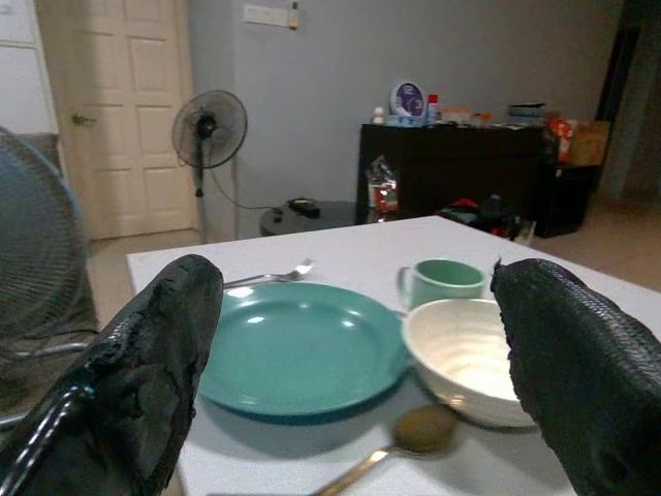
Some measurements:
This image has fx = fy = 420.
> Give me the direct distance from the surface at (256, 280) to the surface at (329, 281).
around 10.5 cm
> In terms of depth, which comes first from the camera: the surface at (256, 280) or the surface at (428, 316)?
the surface at (428, 316)
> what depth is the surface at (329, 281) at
around 60.7 cm
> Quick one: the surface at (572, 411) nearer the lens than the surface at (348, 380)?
yes
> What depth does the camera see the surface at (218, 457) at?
around 32.1 cm
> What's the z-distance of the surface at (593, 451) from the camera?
around 6.7 cm
